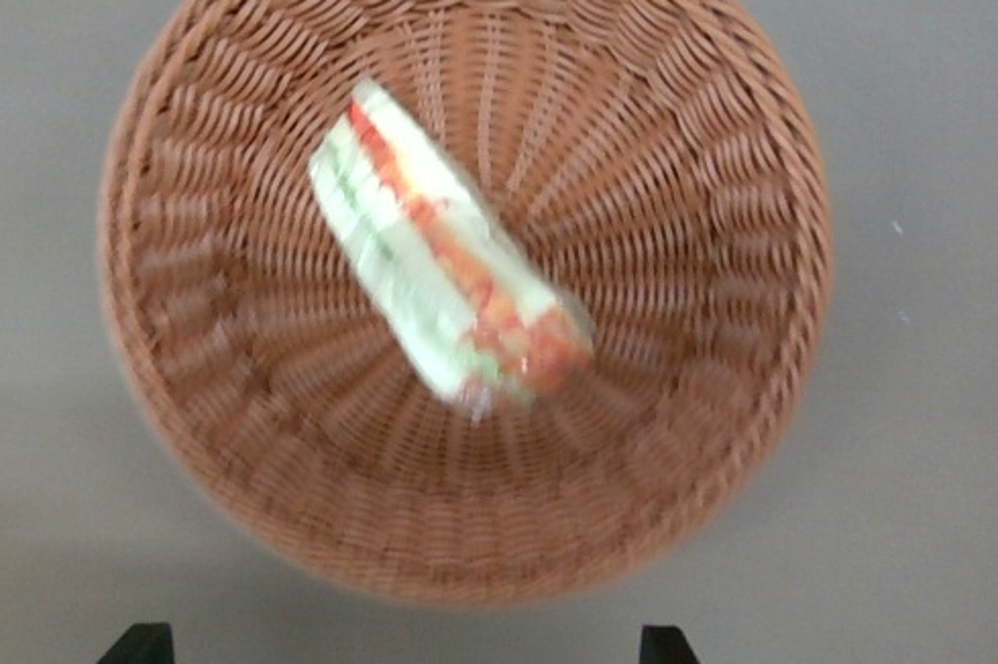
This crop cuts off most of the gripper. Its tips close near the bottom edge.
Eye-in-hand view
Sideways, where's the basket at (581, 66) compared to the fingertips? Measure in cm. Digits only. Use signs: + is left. -5.9
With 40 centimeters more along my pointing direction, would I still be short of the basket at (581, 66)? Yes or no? No
